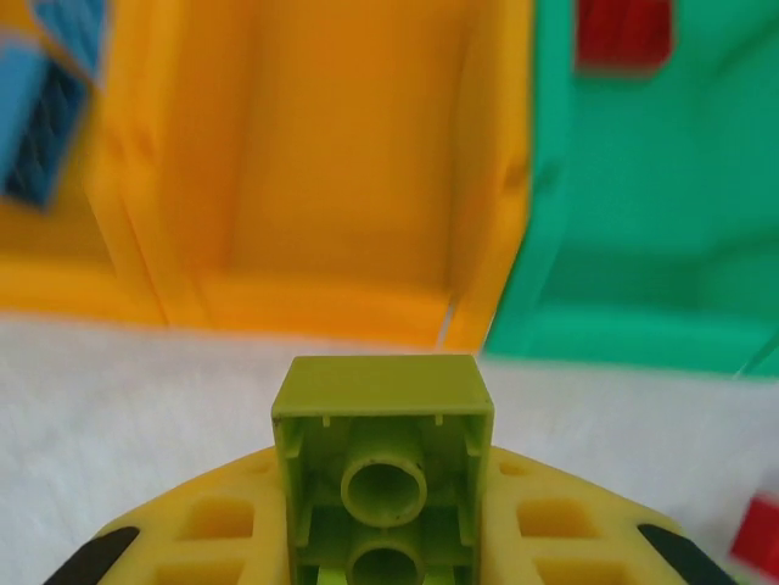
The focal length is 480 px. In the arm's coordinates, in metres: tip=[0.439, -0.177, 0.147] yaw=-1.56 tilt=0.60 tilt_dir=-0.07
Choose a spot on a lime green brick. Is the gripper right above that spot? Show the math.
Lime green brick: pixel (384, 475)
Spot straight below the gripper: (386, 475)
Error right in the picture ~ -0.002 m
Error up in the picture ~ 0.004 m
Picture right, in the arm's axes = (cos(yaw), sin(yaw)) = (cos(-1.56), sin(-1.56)) = (0.011, -1.000)
Picture up, in the arm's axes = (-sin(yaw), cos(yaw)) = (1.000, 0.011)
Move = error right * picture right + error up * picture up = -0.002 * (0.011, -1.000) + 0.004 * (1.000, 0.011) = (0.004, 0.002) m
Target = tip + move = (0.439, -0.177) + (0.004, 0.002) = (0.443, -0.175) m
Length of the move = sqrt(0.004**2 + 0.002**2) = 0.004 m
Lined up (within 0.02 m)? 0.004 < 0.02, so yes
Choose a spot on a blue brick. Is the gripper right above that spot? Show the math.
Blue brick: pixel (43, 134)
Spot straight below the gripper: (386, 475)
Error right in the picture ~ -0.140 m
Error up in the picture ~ 0.120 m
Picture right, in the arm's axes = (cos(yaw), sin(yaw)) = (cos(-1.56), sin(-1.56)) = (0.011, -1.000)
Picture up, in the arm's axes = (-sin(yaw), cos(yaw)) = (1.000, 0.011)
Move = error right * picture right + error up * picture up = -0.140 * (0.011, -1.000) + 0.120 * (1.000, 0.011) = (0.118, 0.141) m
Target = tip + move = (0.439, -0.177) + (0.118, 0.141) = (0.557, -0.036) m
Length of the move = sqrt(0.118**2 + 0.141**2) = 0.184 m
Lined up (within 0.02 m)? 0.184 >= 0.02, so no
